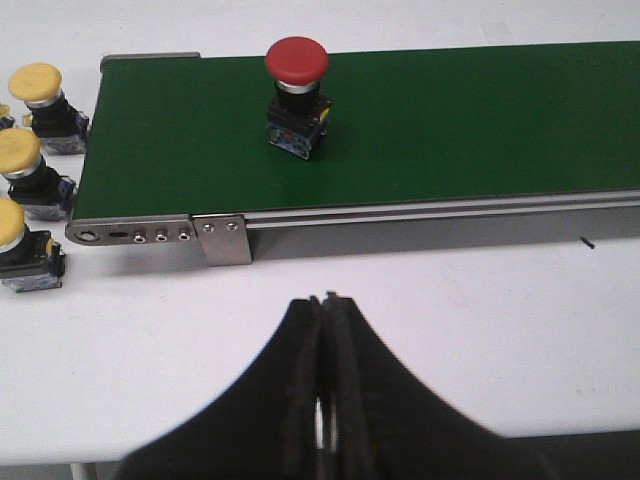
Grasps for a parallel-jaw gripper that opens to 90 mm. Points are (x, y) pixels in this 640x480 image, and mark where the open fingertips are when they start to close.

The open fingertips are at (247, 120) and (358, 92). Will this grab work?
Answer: Yes

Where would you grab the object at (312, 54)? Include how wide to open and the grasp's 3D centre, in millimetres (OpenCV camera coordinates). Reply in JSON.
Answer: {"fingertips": [[258, 77], [338, 108]], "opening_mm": 59, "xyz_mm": [-15, -82, 321]}

